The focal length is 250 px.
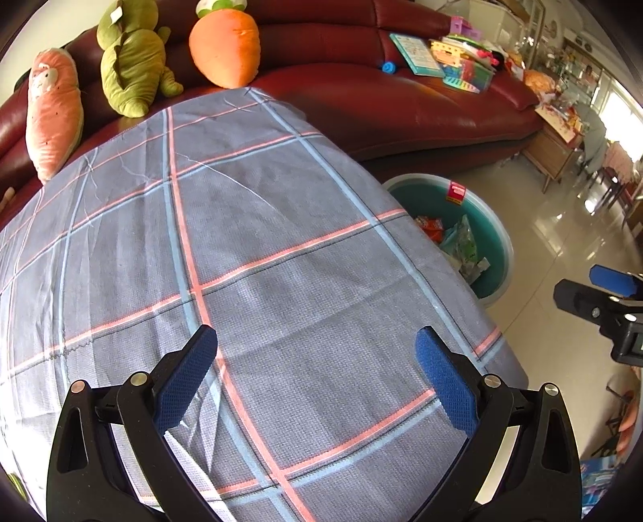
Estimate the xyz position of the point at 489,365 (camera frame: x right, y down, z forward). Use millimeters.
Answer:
(143, 85, 151)

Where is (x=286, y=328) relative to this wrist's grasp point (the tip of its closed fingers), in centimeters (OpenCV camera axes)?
(-1.9, 1.2, 3.6)

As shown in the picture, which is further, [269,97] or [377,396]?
[269,97]

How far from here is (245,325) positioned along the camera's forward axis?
0.166 meters

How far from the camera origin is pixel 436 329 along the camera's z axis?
0.169 metres

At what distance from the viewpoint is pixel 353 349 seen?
16.0 cm

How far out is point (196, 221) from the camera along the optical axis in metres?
0.214

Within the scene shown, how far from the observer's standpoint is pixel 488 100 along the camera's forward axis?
0.774 meters

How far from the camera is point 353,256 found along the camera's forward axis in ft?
0.657

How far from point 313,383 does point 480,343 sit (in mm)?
138

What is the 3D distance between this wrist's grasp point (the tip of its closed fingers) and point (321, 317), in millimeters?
42

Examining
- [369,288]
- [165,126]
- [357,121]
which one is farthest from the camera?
[357,121]

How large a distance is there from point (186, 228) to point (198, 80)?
0.756m

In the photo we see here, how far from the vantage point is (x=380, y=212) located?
229mm

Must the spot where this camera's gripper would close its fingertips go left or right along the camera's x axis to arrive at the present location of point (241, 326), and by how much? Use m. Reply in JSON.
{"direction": "left", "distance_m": 0.052}

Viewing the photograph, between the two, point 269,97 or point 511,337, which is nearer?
point 269,97

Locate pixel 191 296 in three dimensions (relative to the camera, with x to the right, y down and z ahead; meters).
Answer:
(-0.097, 0.028, 0.175)

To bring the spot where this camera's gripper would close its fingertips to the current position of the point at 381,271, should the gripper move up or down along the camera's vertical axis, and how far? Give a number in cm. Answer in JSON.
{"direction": "up", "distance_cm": 2.7}

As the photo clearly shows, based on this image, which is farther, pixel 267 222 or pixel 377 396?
pixel 267 222

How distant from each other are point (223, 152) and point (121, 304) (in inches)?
8.40

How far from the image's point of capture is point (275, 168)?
257mm

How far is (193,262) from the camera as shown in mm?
191

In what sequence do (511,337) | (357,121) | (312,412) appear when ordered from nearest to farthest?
(312,412), (357,121), (511,337)

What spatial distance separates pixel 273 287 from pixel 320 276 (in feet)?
0.120

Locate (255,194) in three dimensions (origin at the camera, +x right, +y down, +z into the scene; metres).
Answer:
(-0.058, -0.065, 0.232)

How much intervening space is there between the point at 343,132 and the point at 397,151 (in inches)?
7.72

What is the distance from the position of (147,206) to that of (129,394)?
0.238 meters
